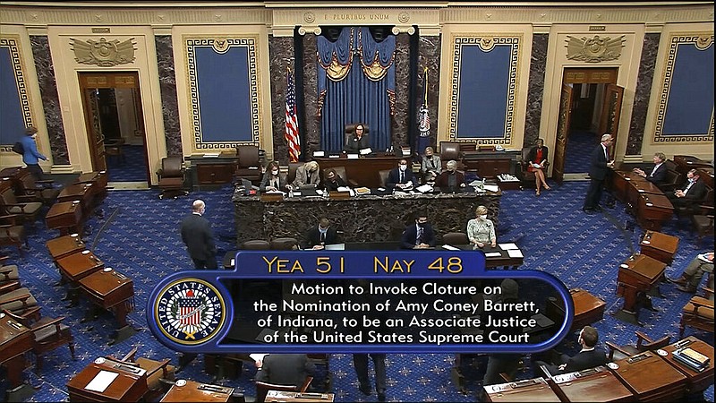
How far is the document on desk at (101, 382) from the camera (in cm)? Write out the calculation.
Edges: (84, 388), (118, 373)
True size ≈ 38.7 cm
Size in the image = √((118 - 84)² + (388 - 373)²) = 37 px
Focal length ≈ 630 px
Distance = focal length × true size / size in the image = 630 × 38.7 / 37 = 658.9 cm
